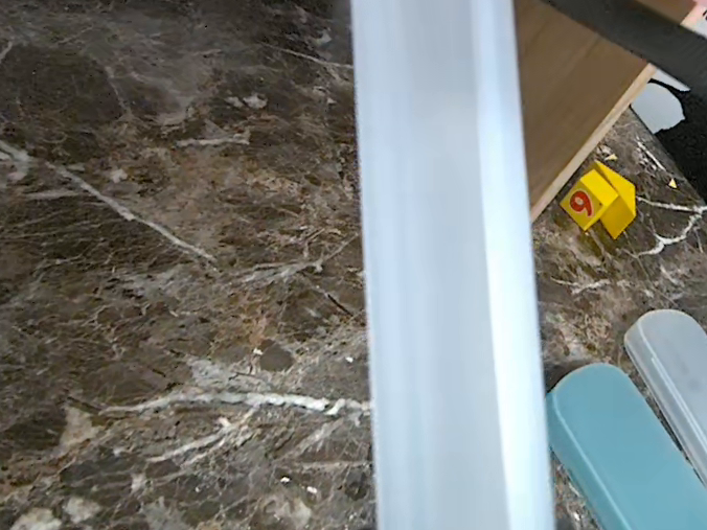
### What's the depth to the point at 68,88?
About 0.399 metres.

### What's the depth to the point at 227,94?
About 0.449 metres.

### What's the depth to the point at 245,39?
About 0.491 metres.

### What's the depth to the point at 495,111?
About 0.079 metres.

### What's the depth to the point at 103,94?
About 0.407 metres.

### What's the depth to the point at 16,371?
About 0.304 metres.

